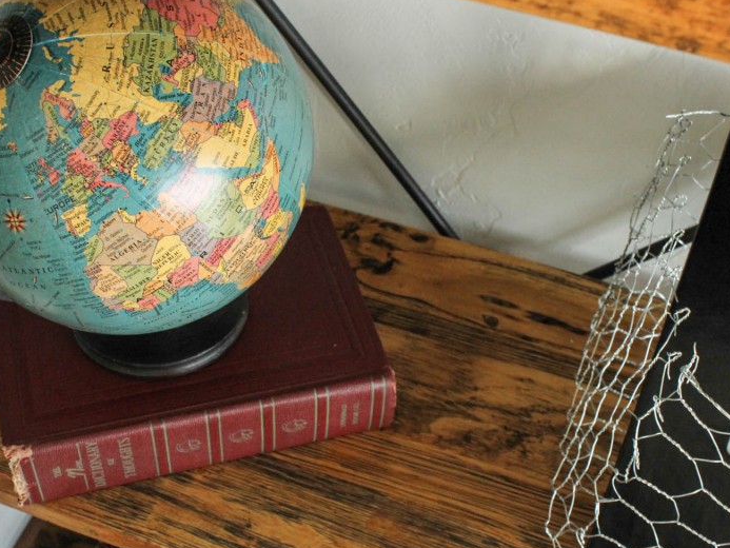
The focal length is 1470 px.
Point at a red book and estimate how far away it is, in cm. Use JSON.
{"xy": [205, 407], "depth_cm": 82.9}
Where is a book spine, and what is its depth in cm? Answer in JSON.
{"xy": [199, 439], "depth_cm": 84.0}
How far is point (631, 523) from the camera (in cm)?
80.5
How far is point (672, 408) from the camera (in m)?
0.76
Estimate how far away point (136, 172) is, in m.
0.71
